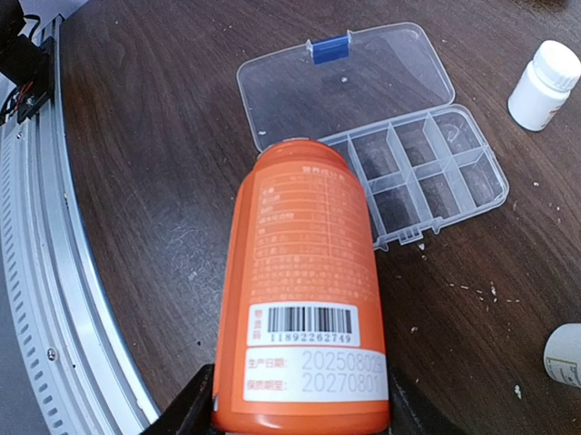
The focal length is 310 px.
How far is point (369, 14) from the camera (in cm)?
21.8
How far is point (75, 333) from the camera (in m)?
0.176
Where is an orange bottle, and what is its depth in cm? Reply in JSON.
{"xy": [301, 369], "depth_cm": 6.3}
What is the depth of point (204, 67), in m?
0.229
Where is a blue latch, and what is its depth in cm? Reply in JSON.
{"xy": [333, 49], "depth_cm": 18.4}
